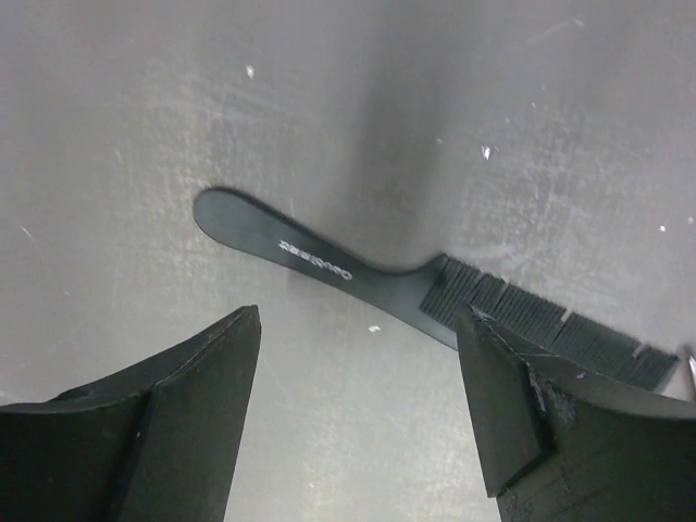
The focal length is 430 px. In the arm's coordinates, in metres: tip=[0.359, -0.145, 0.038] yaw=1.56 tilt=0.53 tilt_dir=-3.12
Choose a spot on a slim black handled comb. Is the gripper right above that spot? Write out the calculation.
Slim black handled comb: at (424, 296)
Going straight down, the gripper lands at: (358, 290)
Offset right in the image ≈ 0.026 m
Offset up in the image ≈ -0.002 m
Image right, in the arm's axes = (cos(yaw), sin(yaw)) = (cos(1.56), sin(1.56)) = (0.011, 1.000)
Image up, in the arm's axes = (-sin(yaw), cos(yaw)) = (-1.000, 0.011)
Move = offset right · image right + offset up · image up = 0.026 · (0.011, 1.000) + (-0.002) · (-1.000, 0.011) = (0.002, 0.026) m
Target = tip + move = (0.359, -0.145) + (0.002, 0.026) = (0.361, -0.119) m
Distance to move = √(0.002² + 0.026²) = 0.026 m
Lined up (within 0.02 m)? 0.026 ≥ 0.02, so no
